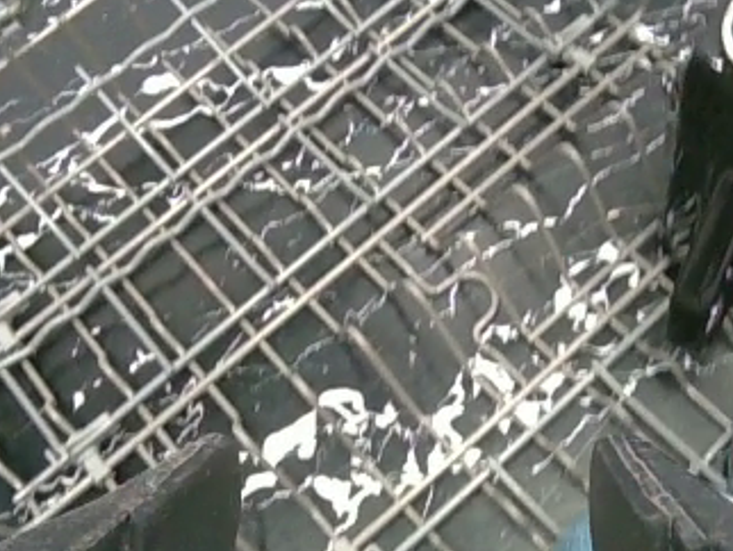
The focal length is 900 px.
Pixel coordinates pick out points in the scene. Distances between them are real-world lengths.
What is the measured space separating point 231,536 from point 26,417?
29.5cm

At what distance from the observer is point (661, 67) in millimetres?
427

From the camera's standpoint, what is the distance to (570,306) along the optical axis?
37.6cm

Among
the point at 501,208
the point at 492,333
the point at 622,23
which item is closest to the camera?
the point at 492,333

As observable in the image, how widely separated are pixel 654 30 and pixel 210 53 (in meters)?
0.231

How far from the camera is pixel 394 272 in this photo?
0.409 meters

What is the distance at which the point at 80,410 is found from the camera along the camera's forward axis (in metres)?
0.413

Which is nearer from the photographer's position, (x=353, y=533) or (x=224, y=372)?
(x=353, y=533)

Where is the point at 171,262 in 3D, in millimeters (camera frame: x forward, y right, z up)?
(440, -91, 5)

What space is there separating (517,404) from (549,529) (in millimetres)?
54

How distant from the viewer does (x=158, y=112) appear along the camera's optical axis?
1.589 ft

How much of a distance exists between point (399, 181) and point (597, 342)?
12.2 centimetres

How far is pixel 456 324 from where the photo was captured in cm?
38.9

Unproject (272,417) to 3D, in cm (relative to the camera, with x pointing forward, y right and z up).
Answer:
(39.0, -4.0, -6.2)

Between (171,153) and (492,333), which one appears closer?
(492,333)

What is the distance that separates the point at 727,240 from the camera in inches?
11.49

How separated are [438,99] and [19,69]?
236mm

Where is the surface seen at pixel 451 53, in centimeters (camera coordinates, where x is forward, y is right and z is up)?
(46.0, 4.4, 11.1)

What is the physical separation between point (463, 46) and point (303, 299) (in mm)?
157

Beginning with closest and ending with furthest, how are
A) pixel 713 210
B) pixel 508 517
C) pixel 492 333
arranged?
pixel 713 210 < pixel 508 517 < pixel 492 333

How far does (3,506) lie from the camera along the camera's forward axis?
0.400m

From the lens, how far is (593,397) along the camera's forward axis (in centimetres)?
35.5

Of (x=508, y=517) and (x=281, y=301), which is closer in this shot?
(x=508, y=517)
